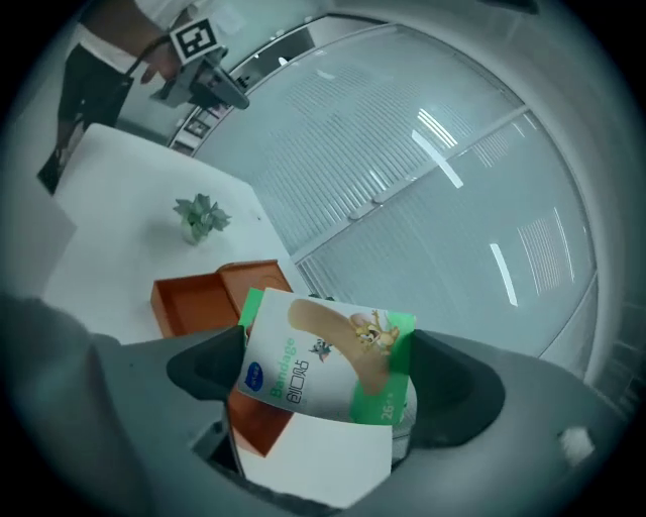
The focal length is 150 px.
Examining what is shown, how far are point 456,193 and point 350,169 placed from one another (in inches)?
15.19

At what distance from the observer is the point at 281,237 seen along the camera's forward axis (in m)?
0.58

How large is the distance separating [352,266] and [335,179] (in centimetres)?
31.9

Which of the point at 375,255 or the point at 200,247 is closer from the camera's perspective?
the point at 200,247

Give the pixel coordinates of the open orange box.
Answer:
(217,303)

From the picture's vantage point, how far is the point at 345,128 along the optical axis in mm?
502

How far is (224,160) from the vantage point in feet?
2.18

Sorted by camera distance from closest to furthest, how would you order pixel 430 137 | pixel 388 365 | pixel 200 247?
pixel 388 365 → pixel 200 247 → pixel 430 137

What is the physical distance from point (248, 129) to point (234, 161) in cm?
19.1

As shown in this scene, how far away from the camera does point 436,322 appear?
17.20 inches

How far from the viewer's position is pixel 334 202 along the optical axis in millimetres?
524

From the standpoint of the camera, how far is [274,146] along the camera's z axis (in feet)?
1.92

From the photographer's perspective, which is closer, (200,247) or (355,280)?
(200,247)

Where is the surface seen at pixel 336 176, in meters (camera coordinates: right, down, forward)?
(0.046, -0.293, 0.519)

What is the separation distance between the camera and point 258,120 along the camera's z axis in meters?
0.60

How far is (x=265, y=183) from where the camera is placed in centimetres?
59.6

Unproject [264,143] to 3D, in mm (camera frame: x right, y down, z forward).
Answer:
(-278, -529, 596)

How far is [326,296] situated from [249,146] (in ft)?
2.59
